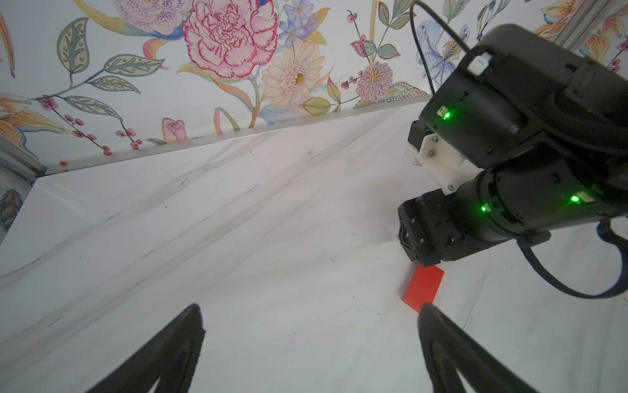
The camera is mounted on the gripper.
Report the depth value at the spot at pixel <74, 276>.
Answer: Around 31.2 centimeters
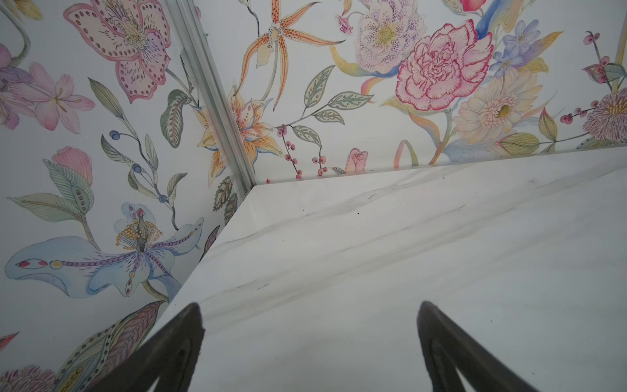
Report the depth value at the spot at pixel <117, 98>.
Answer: Around 30.1 centimeters
